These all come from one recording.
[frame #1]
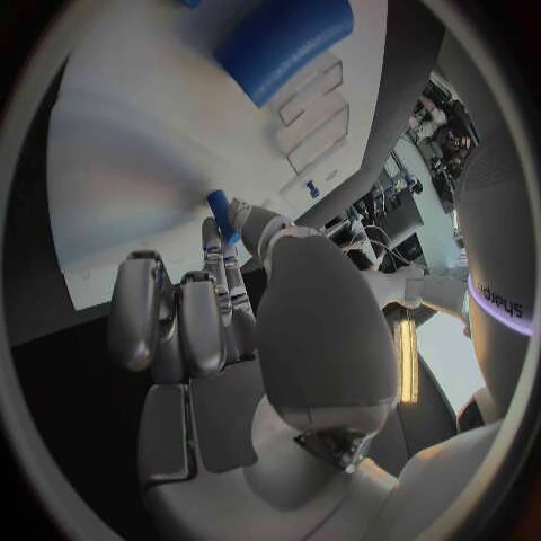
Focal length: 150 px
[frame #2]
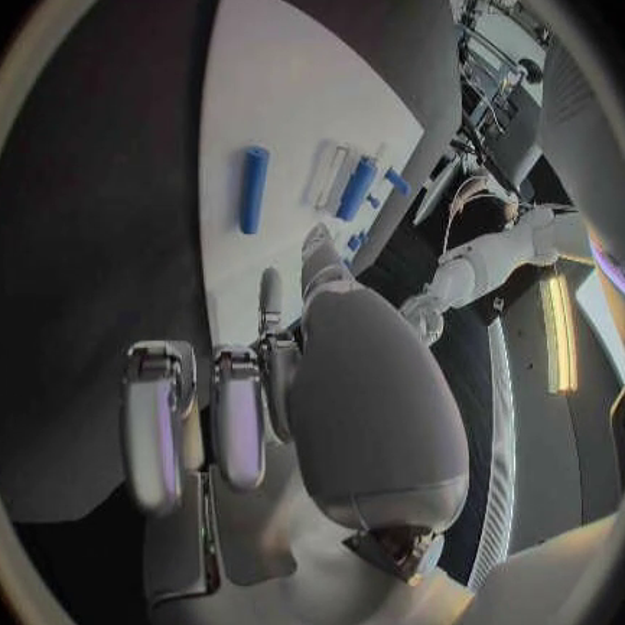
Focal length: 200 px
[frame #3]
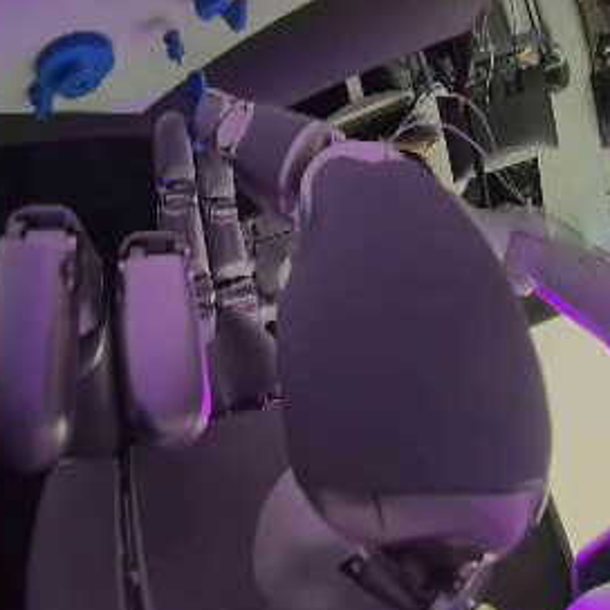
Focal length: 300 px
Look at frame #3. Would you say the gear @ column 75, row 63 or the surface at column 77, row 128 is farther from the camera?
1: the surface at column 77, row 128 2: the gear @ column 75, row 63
1: the surface at column 77, row 128
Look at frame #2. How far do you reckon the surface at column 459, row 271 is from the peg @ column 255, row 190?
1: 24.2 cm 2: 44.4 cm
2: 44.4 cm
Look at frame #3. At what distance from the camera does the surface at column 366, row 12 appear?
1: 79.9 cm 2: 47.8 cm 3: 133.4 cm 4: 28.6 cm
4: 28.6 cm
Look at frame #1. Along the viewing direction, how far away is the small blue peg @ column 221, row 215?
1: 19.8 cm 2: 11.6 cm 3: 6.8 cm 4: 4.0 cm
2: 11.6 cm
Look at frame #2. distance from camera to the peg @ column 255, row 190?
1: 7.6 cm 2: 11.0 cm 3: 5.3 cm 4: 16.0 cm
2: 11.0 cm
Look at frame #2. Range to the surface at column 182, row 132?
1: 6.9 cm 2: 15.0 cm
1: 6.9 cm
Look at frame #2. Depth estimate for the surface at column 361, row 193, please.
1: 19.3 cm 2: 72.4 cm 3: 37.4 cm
1: 19.3 cm
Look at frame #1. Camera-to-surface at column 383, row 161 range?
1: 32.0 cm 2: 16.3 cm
1: 32.0 cm
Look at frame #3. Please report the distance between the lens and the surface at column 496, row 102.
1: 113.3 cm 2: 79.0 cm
1: 113.3 cm
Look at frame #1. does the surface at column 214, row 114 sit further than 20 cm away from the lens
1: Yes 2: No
2: No
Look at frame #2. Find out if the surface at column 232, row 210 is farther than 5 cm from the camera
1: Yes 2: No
1: Yes
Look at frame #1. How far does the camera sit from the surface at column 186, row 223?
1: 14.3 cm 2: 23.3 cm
1: 14.3 cm
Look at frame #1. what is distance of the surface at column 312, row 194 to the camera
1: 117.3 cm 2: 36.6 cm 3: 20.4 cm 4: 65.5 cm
3: 20.4 cm
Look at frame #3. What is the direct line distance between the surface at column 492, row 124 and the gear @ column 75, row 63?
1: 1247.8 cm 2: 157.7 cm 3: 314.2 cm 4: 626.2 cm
2: 157.7 cm
